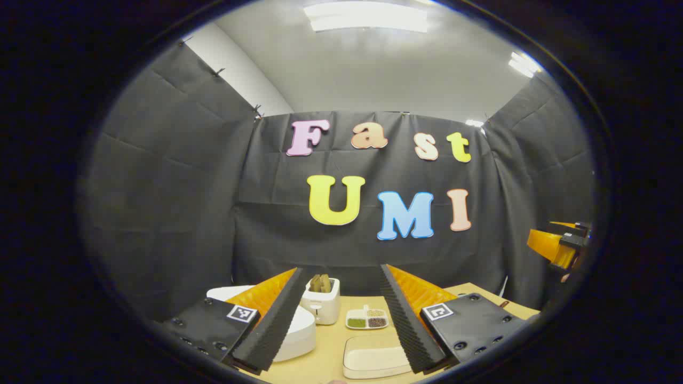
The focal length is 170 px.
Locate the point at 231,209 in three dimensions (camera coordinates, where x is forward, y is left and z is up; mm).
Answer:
(1036, 785, -126)

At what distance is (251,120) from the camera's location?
1.248m

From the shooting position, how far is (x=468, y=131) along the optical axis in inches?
38.39

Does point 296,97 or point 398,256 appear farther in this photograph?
point 296,97

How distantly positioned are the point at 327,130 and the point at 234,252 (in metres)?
1.226

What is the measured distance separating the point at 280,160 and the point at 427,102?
2.653m

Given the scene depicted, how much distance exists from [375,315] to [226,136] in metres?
1.506

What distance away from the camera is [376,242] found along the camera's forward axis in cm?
92.4

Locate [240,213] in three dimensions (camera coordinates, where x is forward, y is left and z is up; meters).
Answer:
(1.049, 0.716, -0.154)

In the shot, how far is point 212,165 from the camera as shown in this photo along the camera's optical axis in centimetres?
86.0

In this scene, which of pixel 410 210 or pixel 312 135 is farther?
pixel 312 135

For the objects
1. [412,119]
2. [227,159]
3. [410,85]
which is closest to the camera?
[227,159]

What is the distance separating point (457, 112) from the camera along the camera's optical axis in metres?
2.084

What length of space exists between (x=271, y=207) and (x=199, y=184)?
1.672 ft

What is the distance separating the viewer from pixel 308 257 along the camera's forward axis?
94.0cm

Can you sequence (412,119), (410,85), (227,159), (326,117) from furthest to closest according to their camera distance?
(410,85) > (326,117) > (412,119) > (227,159)

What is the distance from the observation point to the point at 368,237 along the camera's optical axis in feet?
3.084

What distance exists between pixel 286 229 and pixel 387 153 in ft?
2.798

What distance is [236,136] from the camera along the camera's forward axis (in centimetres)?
108.4

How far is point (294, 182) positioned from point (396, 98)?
2.607 metres

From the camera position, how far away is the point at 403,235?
35.92 inches

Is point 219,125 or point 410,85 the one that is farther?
point 410,85

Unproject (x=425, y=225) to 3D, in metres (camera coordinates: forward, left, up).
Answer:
(0.915, -0.497, -0.213)
